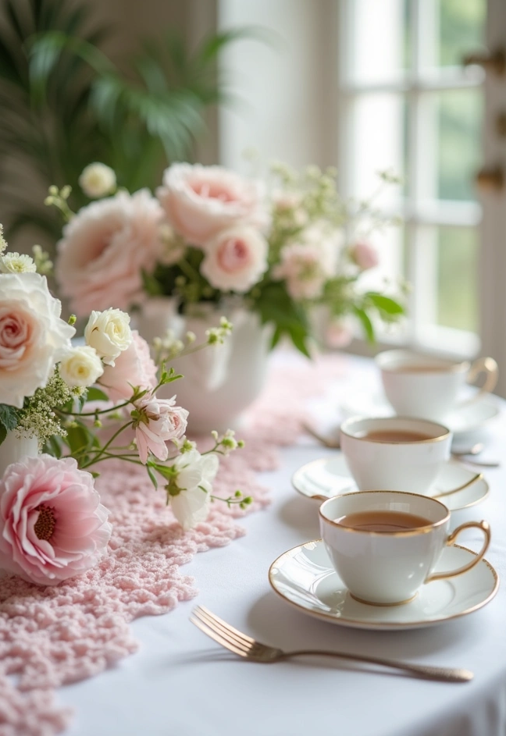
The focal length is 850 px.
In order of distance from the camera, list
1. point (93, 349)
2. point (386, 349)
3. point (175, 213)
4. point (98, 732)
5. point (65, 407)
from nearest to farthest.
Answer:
point (98, 732) < point (93, 349) < point (65, 407) < point (175, 213) < point (386, 349)

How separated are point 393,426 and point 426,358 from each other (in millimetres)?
335

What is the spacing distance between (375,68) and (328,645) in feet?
7.18

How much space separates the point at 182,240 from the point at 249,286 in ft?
0.42

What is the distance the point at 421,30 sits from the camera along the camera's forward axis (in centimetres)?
227

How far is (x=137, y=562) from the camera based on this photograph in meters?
0.85

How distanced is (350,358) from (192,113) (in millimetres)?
979

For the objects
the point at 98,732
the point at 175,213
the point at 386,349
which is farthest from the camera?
the point at 386,349

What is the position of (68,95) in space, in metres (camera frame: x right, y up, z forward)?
(-0.61, 0.90, 2.79)

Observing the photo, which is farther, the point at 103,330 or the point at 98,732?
the point at 103,330

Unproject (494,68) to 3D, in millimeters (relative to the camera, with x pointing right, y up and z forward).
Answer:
(558, 692, 1948)

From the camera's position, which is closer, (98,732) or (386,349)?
(98,732)

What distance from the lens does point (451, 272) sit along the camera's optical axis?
2.59 metres

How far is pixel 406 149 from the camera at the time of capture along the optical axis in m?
2.38

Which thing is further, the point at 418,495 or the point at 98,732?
the point at 418,495

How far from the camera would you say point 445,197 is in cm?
262

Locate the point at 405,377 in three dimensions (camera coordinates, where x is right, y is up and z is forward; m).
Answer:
(0.22, -0.01, 1.23)

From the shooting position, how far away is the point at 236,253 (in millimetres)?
1187

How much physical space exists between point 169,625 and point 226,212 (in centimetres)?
64

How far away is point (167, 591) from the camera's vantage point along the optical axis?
80cm

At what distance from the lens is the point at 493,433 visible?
1284mm

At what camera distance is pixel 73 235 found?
4.11 ft

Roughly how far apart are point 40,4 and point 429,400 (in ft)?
6.49
